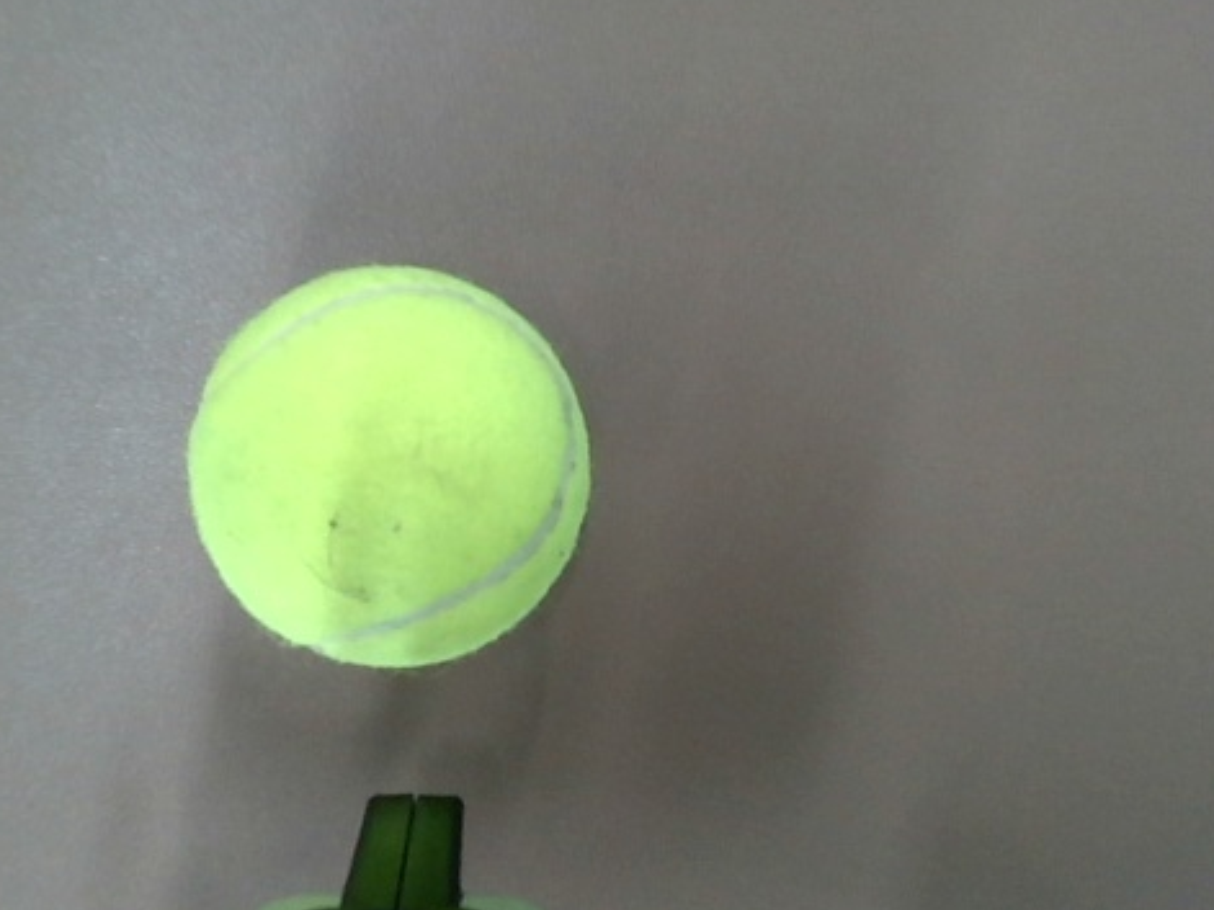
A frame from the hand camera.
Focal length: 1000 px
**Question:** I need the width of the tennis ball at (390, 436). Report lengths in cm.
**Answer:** 6.4

